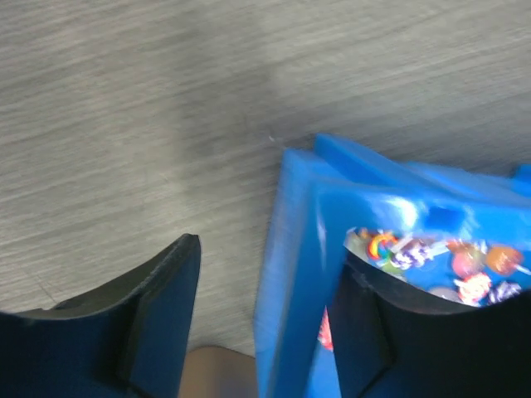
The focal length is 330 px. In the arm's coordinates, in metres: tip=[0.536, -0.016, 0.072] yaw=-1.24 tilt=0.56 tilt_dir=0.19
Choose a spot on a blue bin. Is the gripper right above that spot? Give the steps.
Blue bin: at (340, 186)
Going straight down, the gripper lands at: (251, 203)
Offset right in the image ≈ 0.022 m
Offset up in the image ≈ 0.037 m
Image right, in the arm's axes = (cos(yaw), sin(yaw)) = (cos(-1.24), sin(-1.24)) = (0.325, -0.946)
Image up, in the arm's axes = (-sin(yaw), cos(yaw)) = (0.946, 0.325)
Move = offset right × image right + offset up × image up = 0.022 × (0.325, -0.946) + 0.037 × (0.946, 0.325) = (0.042, -0.009) m
Goal = tip + move = (0.536, -0.016) + (0.042, -0.009) = (0.578, -0.025) m
Length of the move = √(0.042² + (-0.009)²) = 0.043 m
Lined up (within 0.02 m)? 0.043 ≥ 0.02, so no
